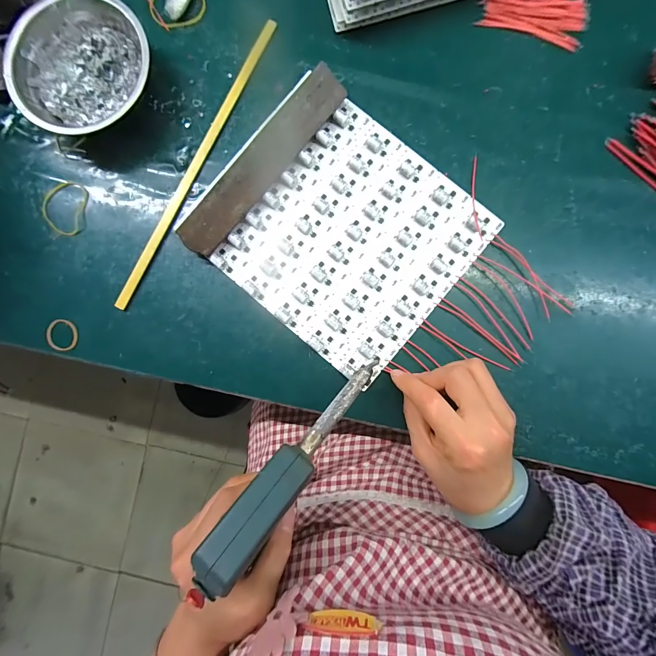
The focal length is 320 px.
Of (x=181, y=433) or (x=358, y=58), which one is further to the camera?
(x=181, y=433)

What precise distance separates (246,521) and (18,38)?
448 millimetres

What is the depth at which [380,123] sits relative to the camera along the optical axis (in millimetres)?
311

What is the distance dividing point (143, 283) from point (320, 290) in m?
0.171

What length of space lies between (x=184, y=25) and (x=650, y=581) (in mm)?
641

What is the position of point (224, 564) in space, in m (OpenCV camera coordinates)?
(-0.056, 0.127, 0.173)

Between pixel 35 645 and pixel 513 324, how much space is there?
1667 mm

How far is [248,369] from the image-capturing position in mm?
304

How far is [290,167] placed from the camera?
0.309m

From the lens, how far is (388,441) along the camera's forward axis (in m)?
0.353

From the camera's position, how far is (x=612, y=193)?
0.301 m

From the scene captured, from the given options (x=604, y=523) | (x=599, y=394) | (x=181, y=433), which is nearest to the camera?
(x=604, y=523)

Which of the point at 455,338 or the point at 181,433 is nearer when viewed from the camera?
the point at 455,338

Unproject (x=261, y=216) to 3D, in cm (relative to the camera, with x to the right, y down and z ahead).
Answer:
(-6.4, -10.7, 30.8)

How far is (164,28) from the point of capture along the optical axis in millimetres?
322

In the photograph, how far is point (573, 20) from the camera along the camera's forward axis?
0.308 meters

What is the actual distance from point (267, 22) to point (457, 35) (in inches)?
7.33

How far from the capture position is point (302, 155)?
0.984 ft

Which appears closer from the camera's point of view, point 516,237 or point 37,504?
point 516,237

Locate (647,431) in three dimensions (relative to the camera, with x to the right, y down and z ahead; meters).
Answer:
(0.283, 0.091, 0.286)

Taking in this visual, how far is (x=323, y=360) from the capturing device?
30.0 cm

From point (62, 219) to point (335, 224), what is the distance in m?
0.267

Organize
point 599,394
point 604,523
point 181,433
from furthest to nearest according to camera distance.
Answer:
point 181,433 > point 599,394 > point 604,523
